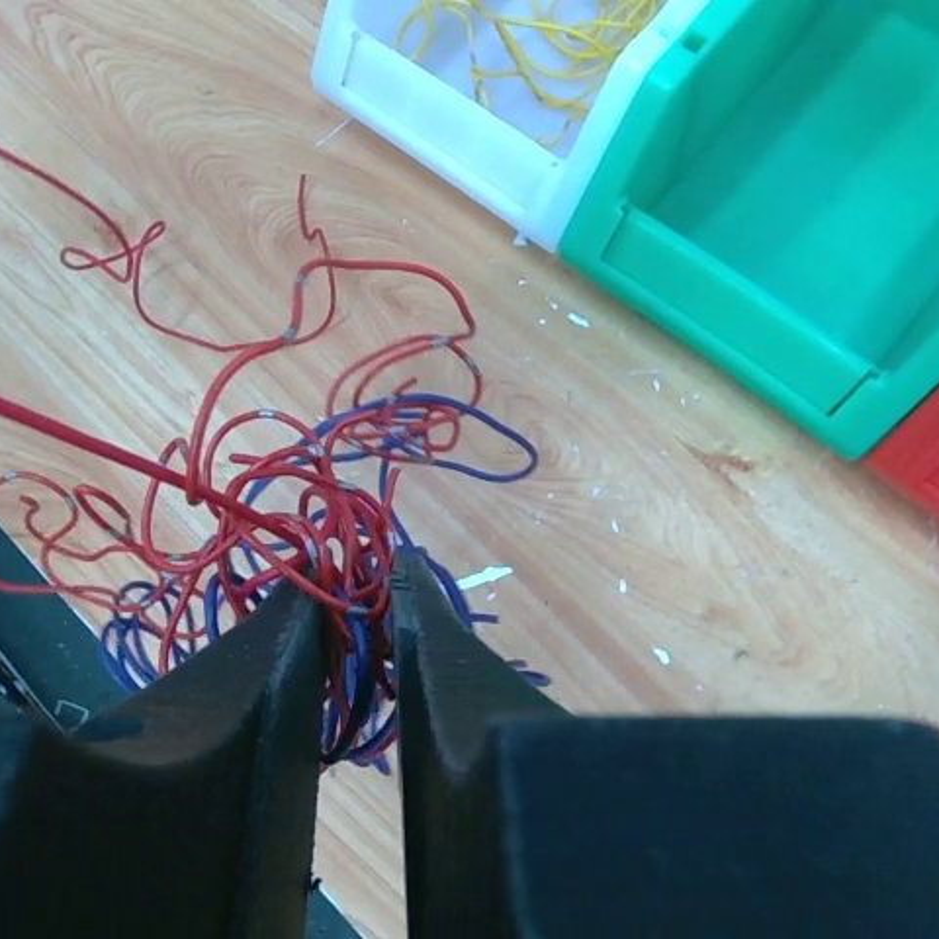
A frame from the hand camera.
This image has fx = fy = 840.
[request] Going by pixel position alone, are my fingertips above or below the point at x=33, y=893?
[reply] above
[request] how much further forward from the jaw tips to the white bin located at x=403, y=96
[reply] ~0.219 m
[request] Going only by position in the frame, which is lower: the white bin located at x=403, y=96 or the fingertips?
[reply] the fingertips
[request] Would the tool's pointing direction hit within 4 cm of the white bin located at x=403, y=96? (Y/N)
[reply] Y
